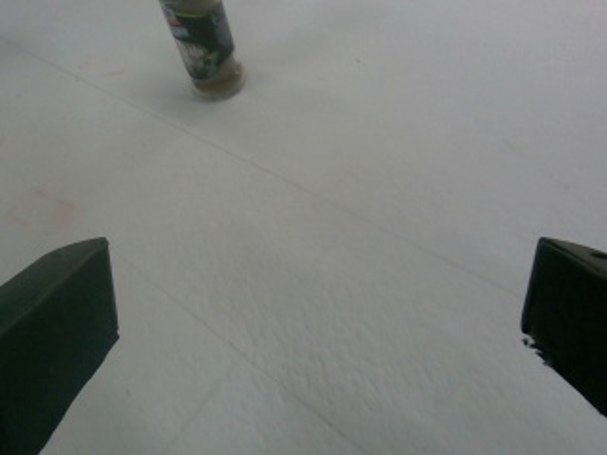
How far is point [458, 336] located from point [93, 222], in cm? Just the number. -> 21.0
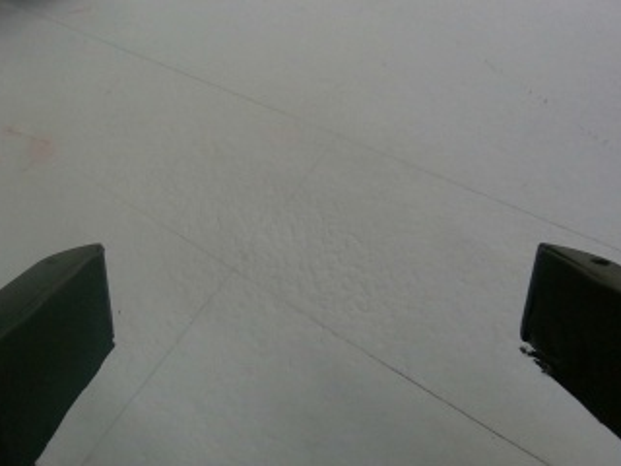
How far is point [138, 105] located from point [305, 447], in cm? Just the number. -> 21.3
